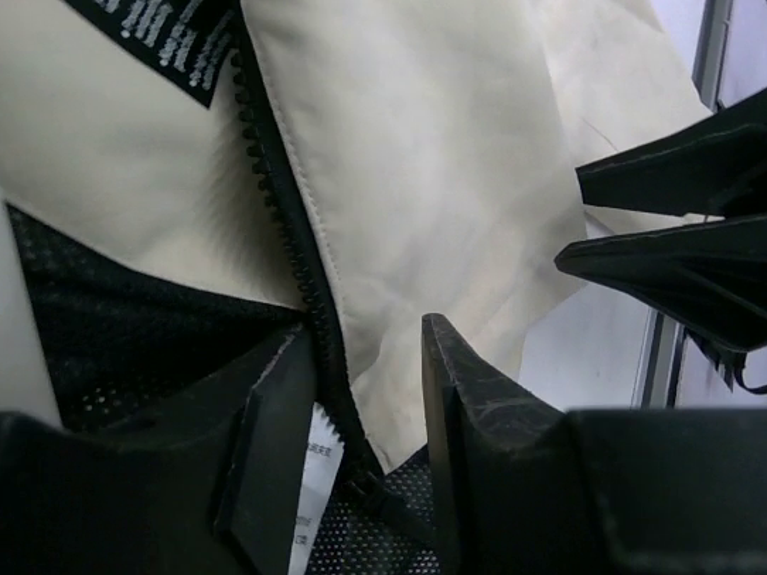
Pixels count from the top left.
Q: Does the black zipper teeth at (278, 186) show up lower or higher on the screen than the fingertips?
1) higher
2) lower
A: 1) higher
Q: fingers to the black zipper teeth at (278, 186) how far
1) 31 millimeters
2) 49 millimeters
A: 2) 49 millimeters
